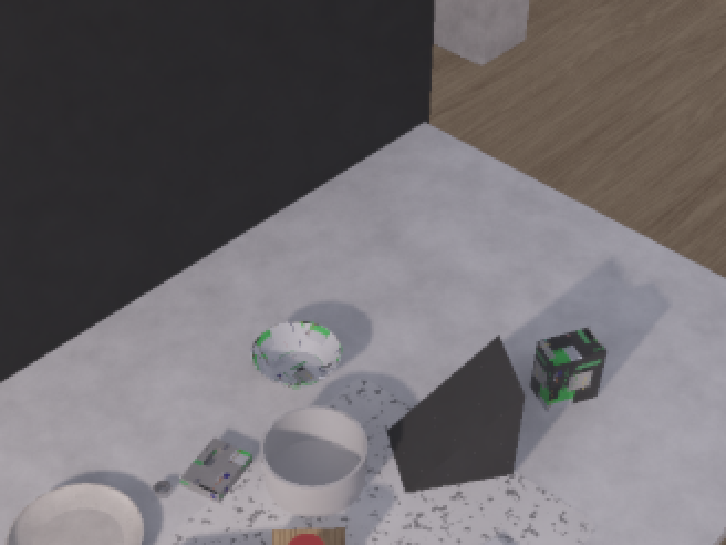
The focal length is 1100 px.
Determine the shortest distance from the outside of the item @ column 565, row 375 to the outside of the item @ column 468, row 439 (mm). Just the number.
68
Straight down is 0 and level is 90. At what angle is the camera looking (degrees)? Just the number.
49
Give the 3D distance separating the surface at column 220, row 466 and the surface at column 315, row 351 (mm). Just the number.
223
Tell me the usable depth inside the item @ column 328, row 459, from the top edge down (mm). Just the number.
53
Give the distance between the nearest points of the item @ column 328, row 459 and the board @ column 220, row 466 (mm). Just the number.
19
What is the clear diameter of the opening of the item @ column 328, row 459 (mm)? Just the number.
115
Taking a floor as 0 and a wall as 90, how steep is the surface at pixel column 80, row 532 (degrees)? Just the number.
0
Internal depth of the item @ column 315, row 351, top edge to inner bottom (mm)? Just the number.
31
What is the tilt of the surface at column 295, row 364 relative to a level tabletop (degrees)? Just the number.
1
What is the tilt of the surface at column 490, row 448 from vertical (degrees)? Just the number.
0
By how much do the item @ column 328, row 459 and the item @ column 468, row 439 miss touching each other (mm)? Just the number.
38
